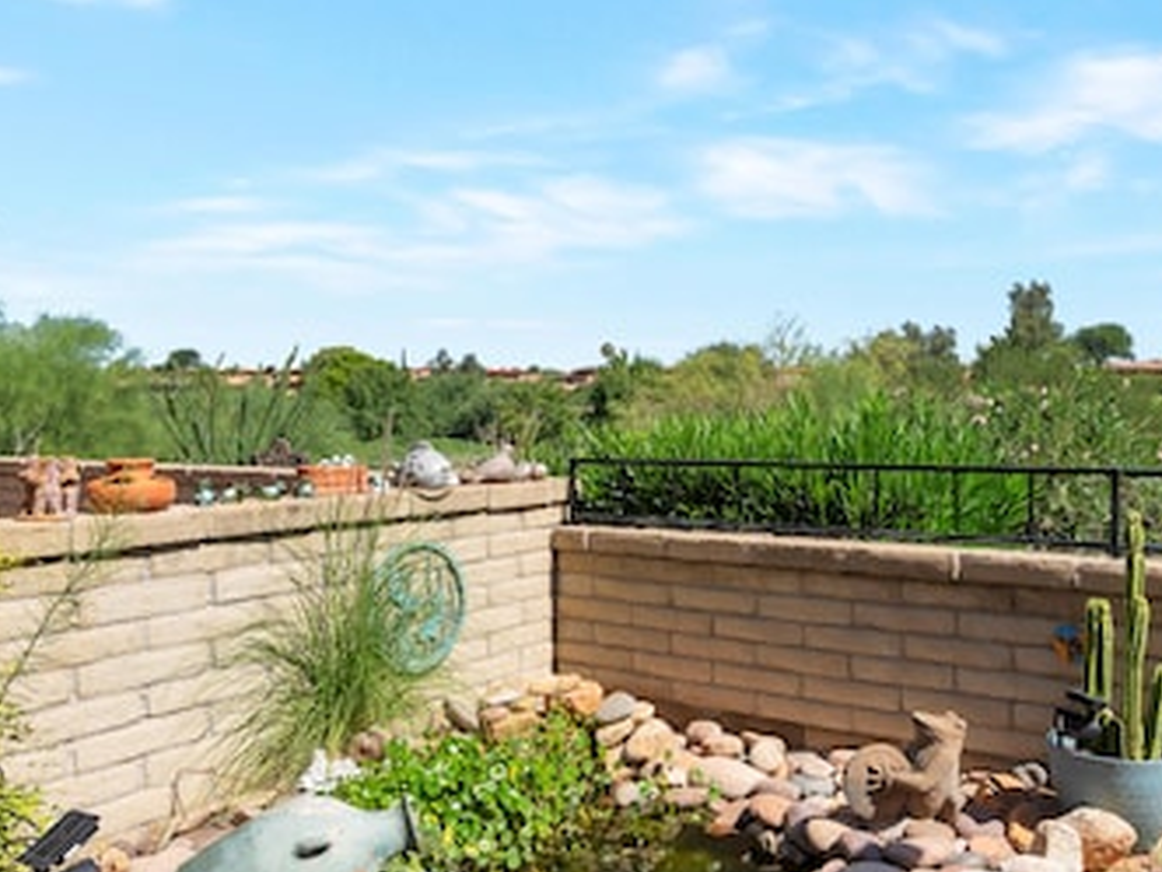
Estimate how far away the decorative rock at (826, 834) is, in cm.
396.9
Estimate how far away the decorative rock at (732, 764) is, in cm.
464.1
